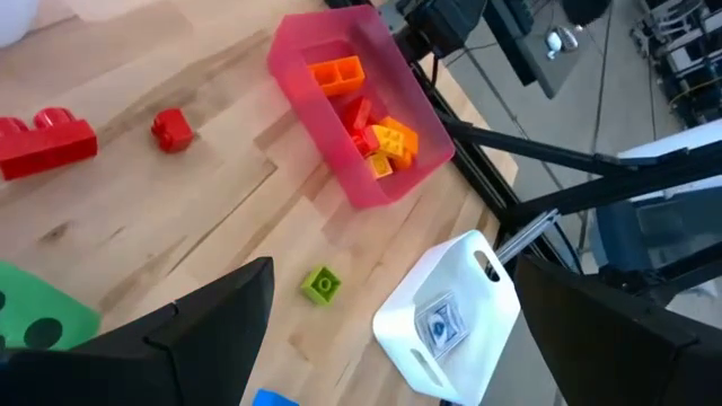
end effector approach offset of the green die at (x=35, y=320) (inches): 3.0
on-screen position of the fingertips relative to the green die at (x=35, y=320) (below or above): above
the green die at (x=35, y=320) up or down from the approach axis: down
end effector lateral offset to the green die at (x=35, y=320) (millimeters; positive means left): +201
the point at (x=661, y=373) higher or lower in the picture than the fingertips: lower
